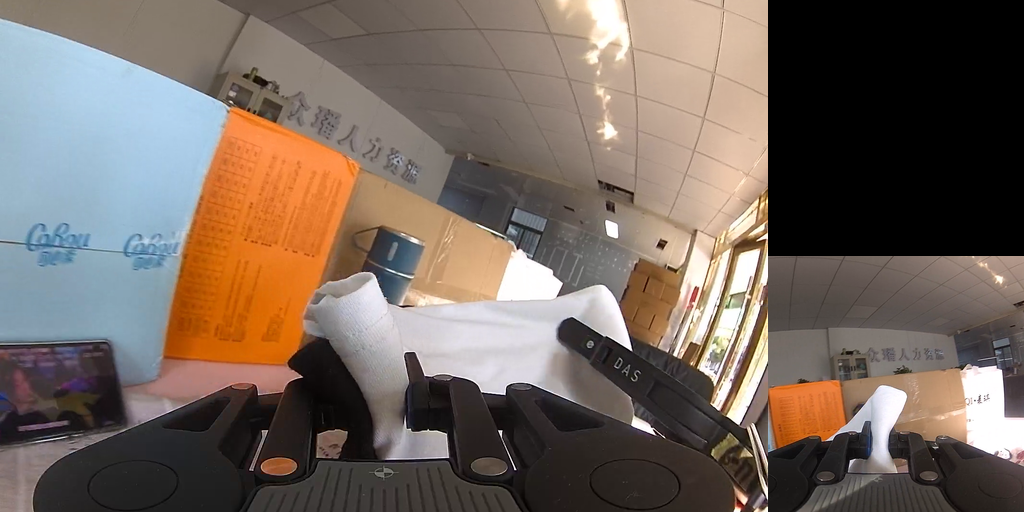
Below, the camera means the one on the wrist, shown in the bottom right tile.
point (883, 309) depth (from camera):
347 cm
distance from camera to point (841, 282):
224 cm
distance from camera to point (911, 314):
394 cm
